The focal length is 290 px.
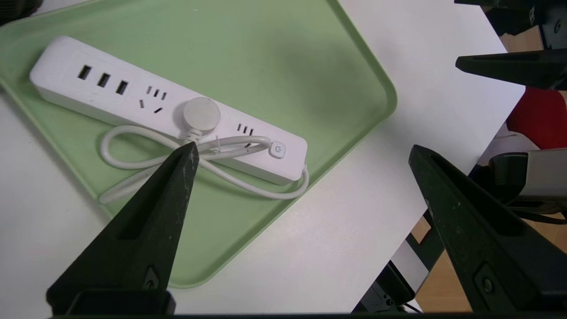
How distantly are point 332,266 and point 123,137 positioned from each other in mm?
252

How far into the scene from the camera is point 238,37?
0.329 meters

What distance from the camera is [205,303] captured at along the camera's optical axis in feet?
0.843

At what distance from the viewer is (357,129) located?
376 millimetres

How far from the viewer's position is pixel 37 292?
211mm

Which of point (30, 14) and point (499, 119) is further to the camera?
point (499, 119)

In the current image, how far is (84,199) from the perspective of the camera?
0.772 ft

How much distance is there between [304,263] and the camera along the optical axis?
1.008ft

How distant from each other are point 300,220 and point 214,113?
0.148 m

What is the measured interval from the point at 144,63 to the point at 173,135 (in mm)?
92

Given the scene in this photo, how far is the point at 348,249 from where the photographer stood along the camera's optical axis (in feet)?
1.095

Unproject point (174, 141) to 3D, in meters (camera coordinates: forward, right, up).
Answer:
(0.250, -0.095, 0.017)

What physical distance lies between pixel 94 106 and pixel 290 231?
0.214 meters

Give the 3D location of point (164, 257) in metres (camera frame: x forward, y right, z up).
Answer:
(0.086, -0.036, -0.029)

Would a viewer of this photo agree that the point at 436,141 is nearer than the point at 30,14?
No

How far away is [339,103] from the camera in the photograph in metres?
0.373

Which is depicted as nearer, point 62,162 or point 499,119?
point 62,162

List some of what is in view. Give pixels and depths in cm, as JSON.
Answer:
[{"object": "white power strip", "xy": [133, 95], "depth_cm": 23.7}]
